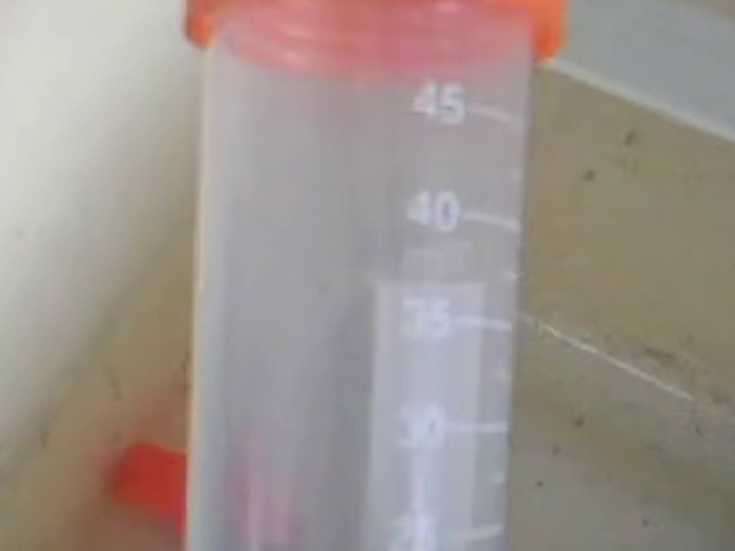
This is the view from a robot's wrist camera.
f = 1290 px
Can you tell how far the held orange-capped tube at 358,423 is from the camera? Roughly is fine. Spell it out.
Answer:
ninety-seven millimetres
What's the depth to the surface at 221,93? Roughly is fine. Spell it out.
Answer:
one hundred six millimetres
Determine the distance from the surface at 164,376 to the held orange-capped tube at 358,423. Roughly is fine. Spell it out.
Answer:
one hundred eighty-four millimetres
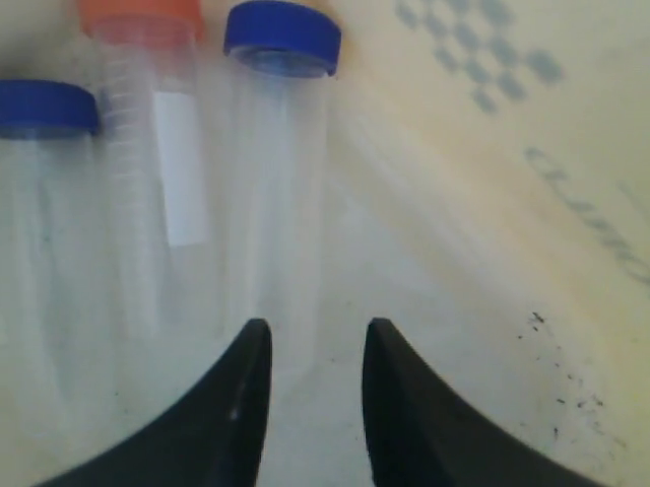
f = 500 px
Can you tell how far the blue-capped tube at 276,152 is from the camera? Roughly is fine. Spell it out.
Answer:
one hundred sixty-eight millimetres
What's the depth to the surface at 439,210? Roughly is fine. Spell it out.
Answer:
one hundred seventy millimetres
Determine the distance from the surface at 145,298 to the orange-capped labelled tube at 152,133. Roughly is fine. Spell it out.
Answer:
fifty-five millimetres
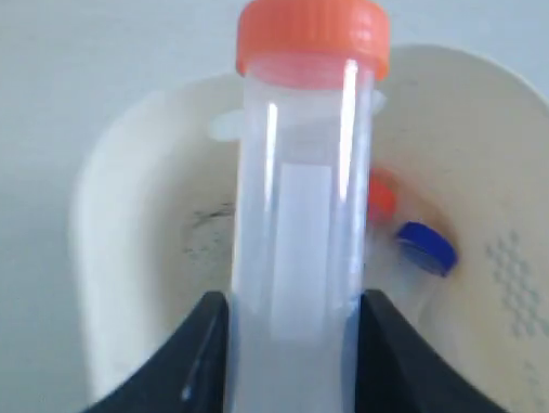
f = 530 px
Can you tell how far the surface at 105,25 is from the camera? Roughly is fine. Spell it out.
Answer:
three hundred fifty-four millimetres
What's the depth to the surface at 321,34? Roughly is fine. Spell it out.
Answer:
ninety-four millimetres
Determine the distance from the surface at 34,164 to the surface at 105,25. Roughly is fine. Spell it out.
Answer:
one hundred two millimetres
